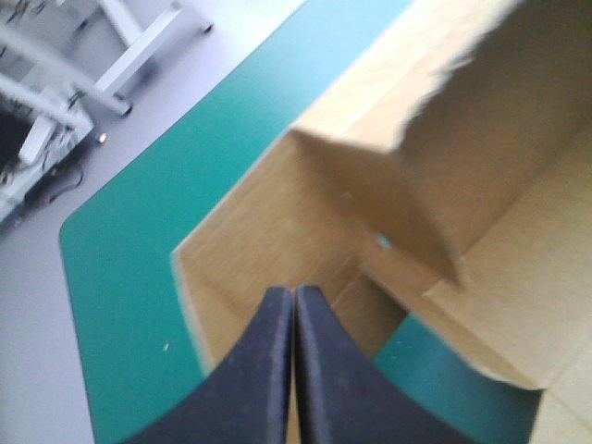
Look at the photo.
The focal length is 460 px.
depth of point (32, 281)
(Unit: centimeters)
215.9 cm
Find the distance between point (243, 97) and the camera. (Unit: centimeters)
61.9 cm
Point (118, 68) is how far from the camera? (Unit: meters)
2.088 m
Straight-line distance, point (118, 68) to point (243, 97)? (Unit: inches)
66.9 in
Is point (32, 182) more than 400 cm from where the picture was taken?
no
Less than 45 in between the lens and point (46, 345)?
no
